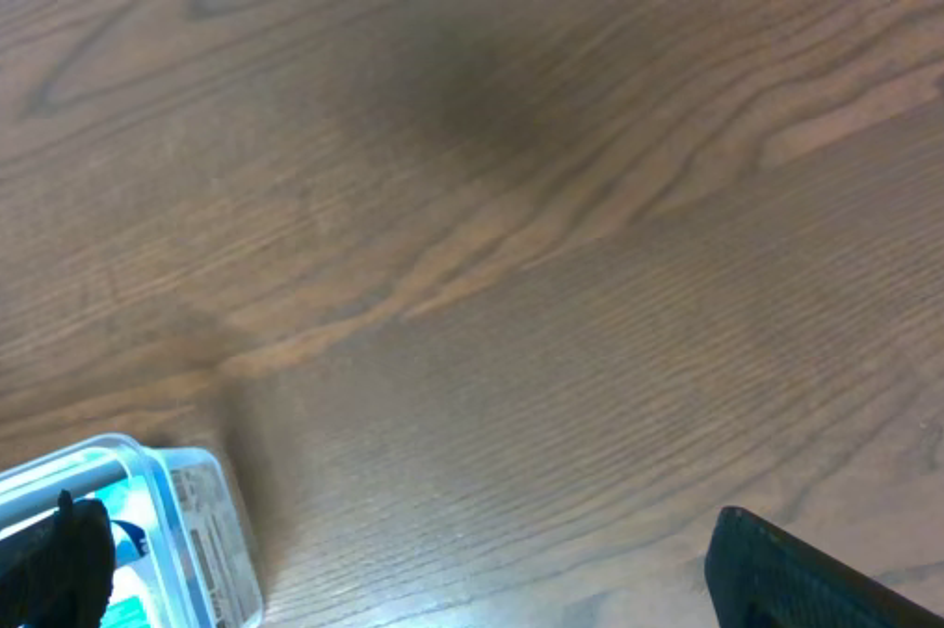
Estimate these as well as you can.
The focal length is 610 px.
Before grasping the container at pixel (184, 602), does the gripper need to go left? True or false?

true

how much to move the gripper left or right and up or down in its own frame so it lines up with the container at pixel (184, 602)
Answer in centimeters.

left by 10.6cm / down by 16.2cm

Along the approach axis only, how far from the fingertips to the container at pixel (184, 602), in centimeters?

13.1cm

